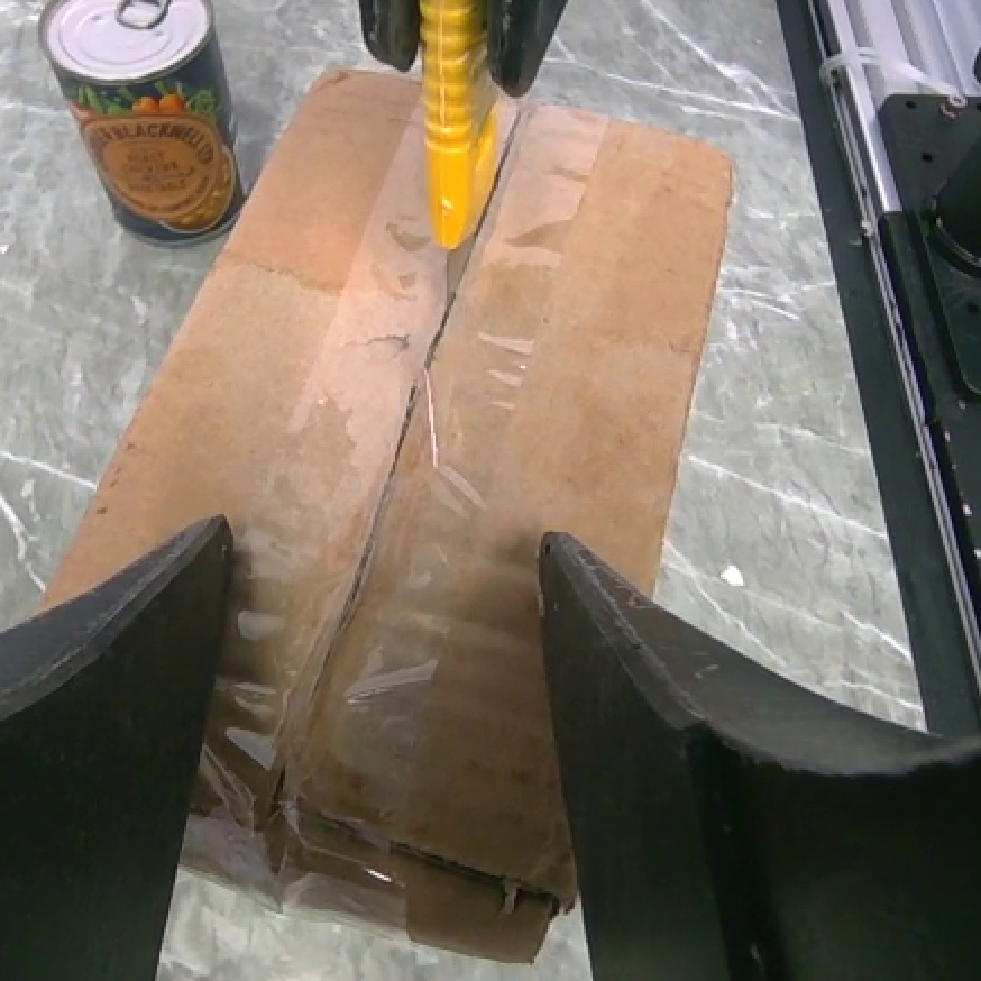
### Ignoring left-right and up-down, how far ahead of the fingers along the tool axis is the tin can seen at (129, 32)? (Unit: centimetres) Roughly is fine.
The remaining forward travel before the fingers are even with the tin can seen at (129, 32) is 30 centimetres.

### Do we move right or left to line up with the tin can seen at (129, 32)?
In the photo, the tin can seen at (129, 32) is found to the left of the gripper.

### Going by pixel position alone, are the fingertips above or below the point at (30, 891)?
In the picture, the fingertips are above the point at (30, 891).

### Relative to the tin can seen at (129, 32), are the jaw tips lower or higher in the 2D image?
In the 2D image, the jaw tips appear lower than the tin can seen at (129, 32).

